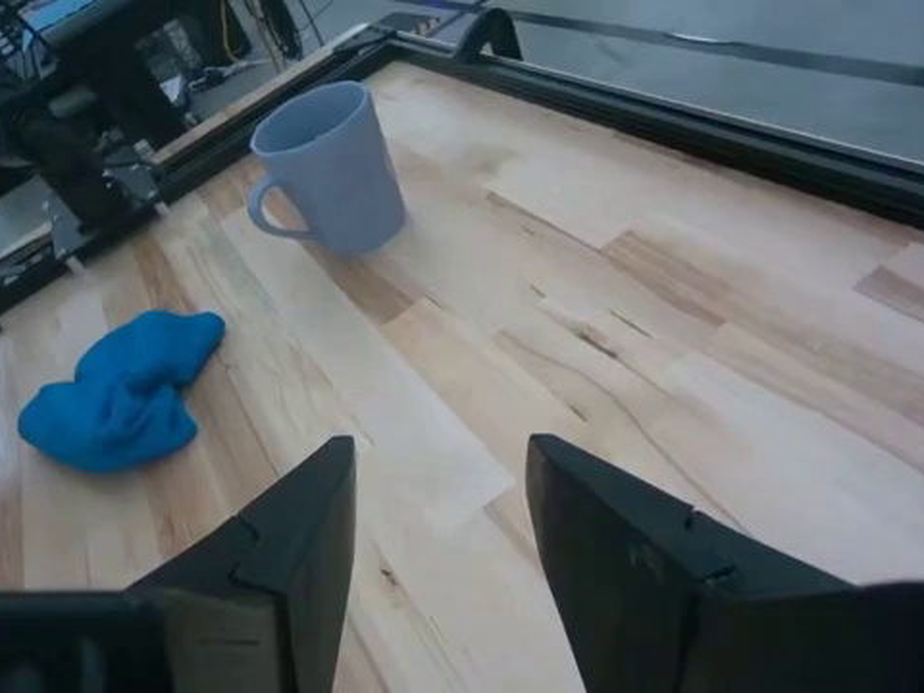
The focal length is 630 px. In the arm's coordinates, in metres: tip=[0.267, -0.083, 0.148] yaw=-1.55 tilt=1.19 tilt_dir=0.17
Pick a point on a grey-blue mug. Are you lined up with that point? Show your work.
Grey-blue mug: pixel (347, 154)
Going straight down, the gripper lands: below the picture
Error right in the picture ≈ -0.065 m
Error up in the picture ≈ 0.316 m
Picture right, in the arm's axes = (cos(yaw), sin(yaw)) = (cos(-1.55), sin(-1.55)) = (0.021, -1.000)
Picture up, in the arm's axes = (-sin(yaw), cos(yaw)) = (1.000, 0.021)
Move = error right × picture right + error up × picture up = -0.065 × (0.021, -1.000) + 0.316 × (1.000, 0.021) = (0.315, 0.072) m
New position = tip + move = (0.267, -0.083) + (0.315, 0.072) = (0.582, -0.011) m
Length of the move = √(0.315² + 0.072²) = 0.323 m
Lined up (within 0.02 m)? 0.323 ≥ 0.02, so no
